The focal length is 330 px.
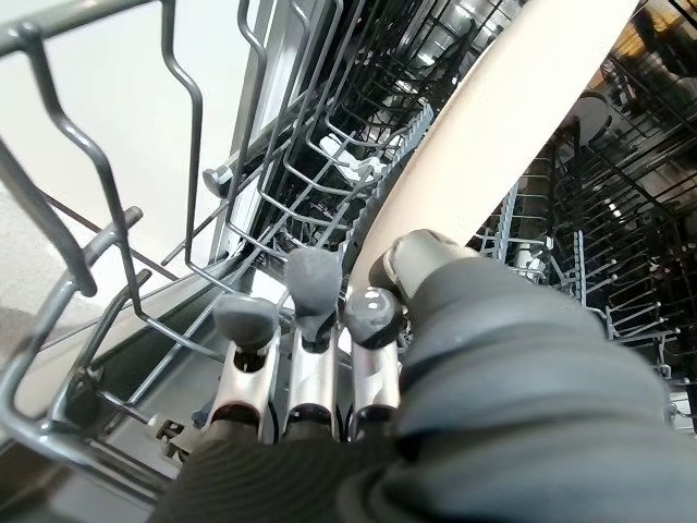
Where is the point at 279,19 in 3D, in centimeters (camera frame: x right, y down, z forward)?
(-4.7, -17.5, 23.7)

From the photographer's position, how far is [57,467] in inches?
6.64

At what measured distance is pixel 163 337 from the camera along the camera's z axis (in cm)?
26.7

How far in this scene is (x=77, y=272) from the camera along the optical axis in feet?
0.31

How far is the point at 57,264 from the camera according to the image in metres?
0.55

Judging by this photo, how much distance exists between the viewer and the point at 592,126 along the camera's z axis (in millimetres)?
398

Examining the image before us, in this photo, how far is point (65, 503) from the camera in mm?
164

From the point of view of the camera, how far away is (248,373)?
0.354 feet

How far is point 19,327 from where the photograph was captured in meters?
0.50

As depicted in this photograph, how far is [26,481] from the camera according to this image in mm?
151
